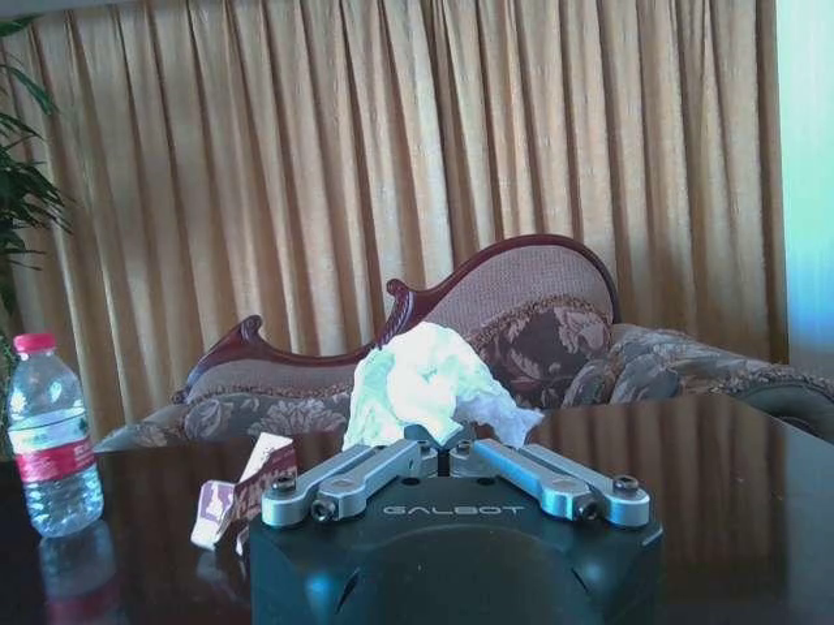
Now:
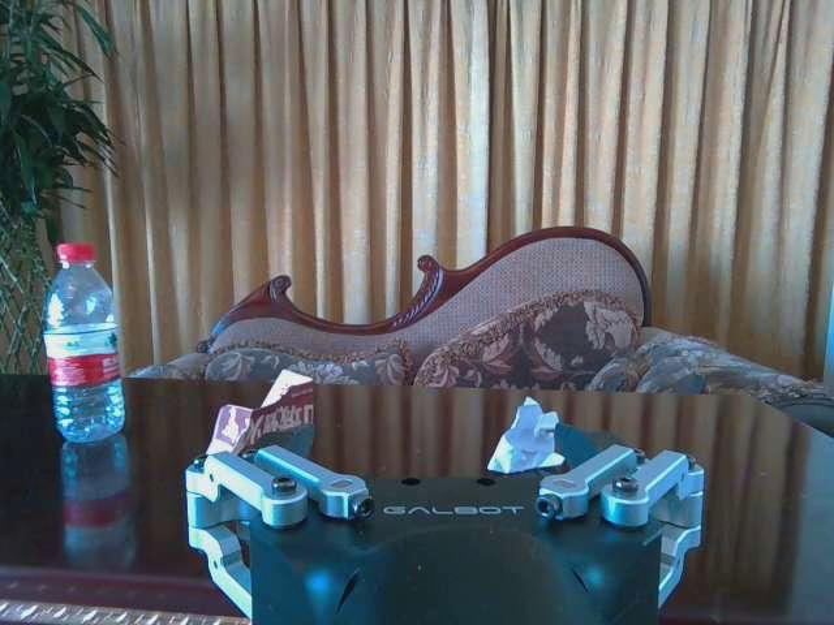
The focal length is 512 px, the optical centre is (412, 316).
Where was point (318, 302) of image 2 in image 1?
[292, 338]
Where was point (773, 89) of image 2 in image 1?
[706, 81]
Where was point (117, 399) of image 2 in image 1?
[94, 484]
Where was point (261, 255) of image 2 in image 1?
[227, 297]
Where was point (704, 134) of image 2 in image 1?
[647, 130]
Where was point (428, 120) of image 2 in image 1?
[380, 144]
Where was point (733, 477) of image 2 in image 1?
[719, 486]
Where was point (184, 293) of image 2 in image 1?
[153, 343]
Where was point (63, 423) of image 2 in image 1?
[38, 520]
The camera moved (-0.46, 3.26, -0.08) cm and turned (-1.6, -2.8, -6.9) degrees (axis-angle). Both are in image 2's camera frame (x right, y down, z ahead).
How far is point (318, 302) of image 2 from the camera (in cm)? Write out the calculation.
Match in image 1: (292, 338)
Lens distortion: small
Without the rotation = (292, 338) rotated by (1.6, 2.8, 6.9) degrees = (317, 311)
Shift in y = 311 − 302 = 9 px, too small to triangulate
Depth by eye ≈ 248.9 cm
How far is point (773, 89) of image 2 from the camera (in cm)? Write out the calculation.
Match in image 1: (706, 81)
Lens distortion: small
Without the rotation = (706, 81) rotated by (1.6, 2.8, 6.9) degrees = (773, 96)
Shift in y = 96 − 89 = 7 px, too small to triangulate
Depth by eye ≈ 221.1 cm
